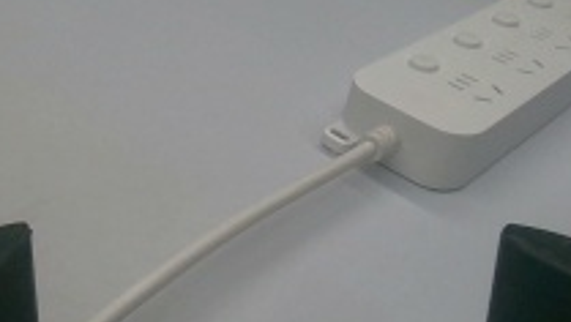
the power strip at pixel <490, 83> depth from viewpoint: 30 centimetres
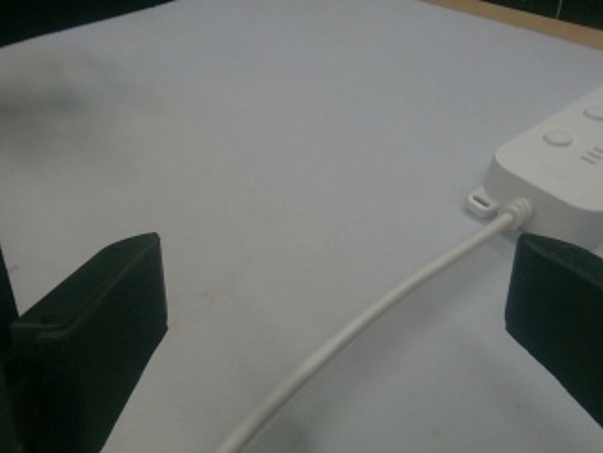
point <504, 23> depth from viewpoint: 45 centimetres
